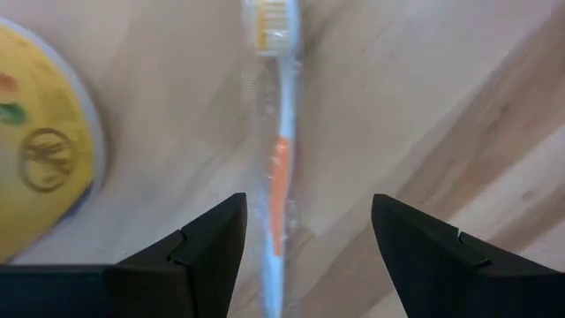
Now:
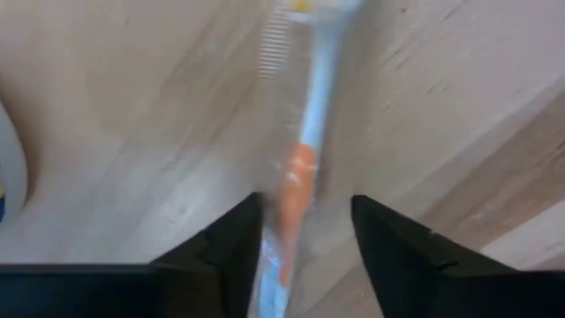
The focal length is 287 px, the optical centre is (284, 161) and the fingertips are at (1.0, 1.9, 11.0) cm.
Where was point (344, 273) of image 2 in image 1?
[340, 251]
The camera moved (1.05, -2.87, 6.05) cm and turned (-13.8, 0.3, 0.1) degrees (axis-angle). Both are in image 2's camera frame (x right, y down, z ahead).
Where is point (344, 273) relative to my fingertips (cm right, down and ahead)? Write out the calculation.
Match in image 1: (340, 251)
Lens distortion: small
Without the rotation = (340, 251) rotated by (13.8, -0.3, -0.1) degrees = (336, 179)
Disparity in y = 179 − 273 = -94 px
Pixels from centre = 179 − 161 = 18 px
Depth = (focal length × move down − pixels from centre × move ahead) ÷ disparity = (287 × (-2.87) − 18 × 6.05) ÷ (-94) = (-823.69 − 108.9) ÷ (-94) = -932.59 ÷ (-94) = 9.9 cm
Right of the camera = (x − centre x) × depth ÷ focal length = (344 − 284) × 9.9 ÷ 287 = 2.1 cm
Down from the camera = (y − centre y) × depth ÷ focal length = (273 − 161) × 9.9 ÷ 287 = 3.9 cm
Offset = (right, down, depth) − fingertips = (2.1, 3.9, 9.9) − (1.0, 1.9, 11.0) = (1.1, 2.0, -1.1) cm
Between the fingers? maybe
